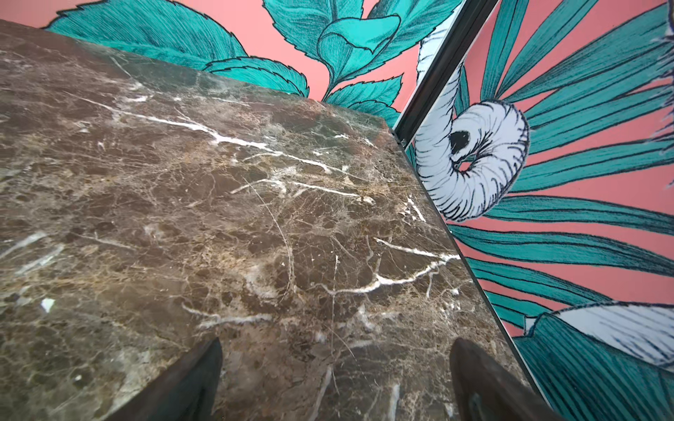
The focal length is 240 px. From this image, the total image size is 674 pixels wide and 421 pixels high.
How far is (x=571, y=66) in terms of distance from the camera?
0.863ft

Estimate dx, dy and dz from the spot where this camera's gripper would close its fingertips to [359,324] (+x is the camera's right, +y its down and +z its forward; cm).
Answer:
(2.2, 3.3, 10.3)

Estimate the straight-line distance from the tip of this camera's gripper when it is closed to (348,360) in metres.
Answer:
0.10

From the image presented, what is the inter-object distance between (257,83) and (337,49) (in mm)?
139

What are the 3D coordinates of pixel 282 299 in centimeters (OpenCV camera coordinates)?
(-4.1, 6.1, 18.8)

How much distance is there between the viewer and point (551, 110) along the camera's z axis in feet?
0.91

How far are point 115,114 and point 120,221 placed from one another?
5.25 inches

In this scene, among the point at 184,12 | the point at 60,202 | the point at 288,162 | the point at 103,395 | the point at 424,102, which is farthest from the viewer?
the point at 424,102

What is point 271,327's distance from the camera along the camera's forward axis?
0.568ft

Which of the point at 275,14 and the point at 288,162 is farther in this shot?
the point at 275,14

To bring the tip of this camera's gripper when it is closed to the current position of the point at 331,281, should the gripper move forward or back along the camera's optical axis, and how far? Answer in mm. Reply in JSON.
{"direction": "forward", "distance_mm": 118}

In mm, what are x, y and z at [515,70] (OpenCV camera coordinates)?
(243, -186, 317)

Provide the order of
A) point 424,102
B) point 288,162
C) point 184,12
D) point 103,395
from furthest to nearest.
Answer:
point 424,102, point 184,12, point 288,162, point 103,395

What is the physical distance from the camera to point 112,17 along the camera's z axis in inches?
11.82

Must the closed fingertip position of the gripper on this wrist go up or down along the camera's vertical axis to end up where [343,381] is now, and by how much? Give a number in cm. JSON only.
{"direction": "down", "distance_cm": 5.8}

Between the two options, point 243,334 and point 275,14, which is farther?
point 275,14

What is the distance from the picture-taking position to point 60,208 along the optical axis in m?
0.17

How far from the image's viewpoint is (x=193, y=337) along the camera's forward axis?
15.4 cm

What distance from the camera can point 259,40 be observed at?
13.76 inches

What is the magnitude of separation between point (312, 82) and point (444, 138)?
25.0cm

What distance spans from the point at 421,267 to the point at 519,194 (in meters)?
0.17

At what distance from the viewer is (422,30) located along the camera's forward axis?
383 mm

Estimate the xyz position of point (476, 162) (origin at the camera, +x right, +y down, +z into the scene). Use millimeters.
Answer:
(218, -79, 362)

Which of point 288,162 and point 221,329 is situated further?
point 288,162

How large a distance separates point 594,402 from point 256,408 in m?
0.32

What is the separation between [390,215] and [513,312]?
0.20 meters

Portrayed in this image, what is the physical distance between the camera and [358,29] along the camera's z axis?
0.36m
